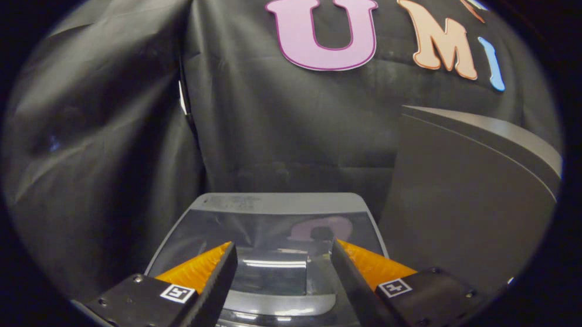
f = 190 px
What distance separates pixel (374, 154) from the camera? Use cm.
Pixel (374, 154) sits about 40.2 cm away.

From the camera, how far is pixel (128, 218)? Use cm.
About 27.0 cm from the camera.

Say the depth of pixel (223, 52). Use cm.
It's roughly 33.1 cm from the lens.

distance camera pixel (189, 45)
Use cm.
Roughly 31.5 cm from the viewpoint.

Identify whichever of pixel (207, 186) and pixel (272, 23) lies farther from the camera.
The more distant is pixel (207, 186).

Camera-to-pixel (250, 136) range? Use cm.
Roughly 40.6 cm.

